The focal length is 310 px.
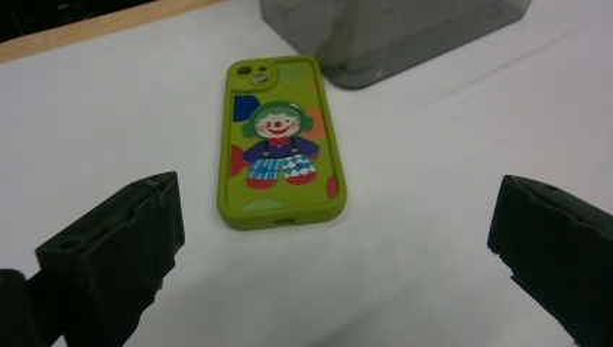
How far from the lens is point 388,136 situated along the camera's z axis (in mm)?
221

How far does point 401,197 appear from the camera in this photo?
192mm

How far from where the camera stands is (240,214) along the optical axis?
17.6 centimetres

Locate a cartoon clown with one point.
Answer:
[281,143]

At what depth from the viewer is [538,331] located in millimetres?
146

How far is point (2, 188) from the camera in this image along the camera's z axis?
209 millimetres

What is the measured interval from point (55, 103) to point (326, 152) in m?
0.234

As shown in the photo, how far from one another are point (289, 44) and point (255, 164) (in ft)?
0.499

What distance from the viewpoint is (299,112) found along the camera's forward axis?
22.5 cm

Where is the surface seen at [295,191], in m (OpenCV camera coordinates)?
(-0.006, 0.010, 0.184)

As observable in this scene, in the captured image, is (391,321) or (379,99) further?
(379,99)

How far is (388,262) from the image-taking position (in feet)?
0.552

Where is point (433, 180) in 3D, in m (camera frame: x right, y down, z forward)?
(0.080, 0.004, 0.198)

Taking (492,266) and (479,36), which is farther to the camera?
(479,36)

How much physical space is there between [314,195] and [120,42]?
10.68 inches

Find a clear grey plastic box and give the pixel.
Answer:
(391, 33)

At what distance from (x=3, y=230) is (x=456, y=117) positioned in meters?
0.307

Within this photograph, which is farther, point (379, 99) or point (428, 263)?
point (379, 99)

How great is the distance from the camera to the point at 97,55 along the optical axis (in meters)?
0.299
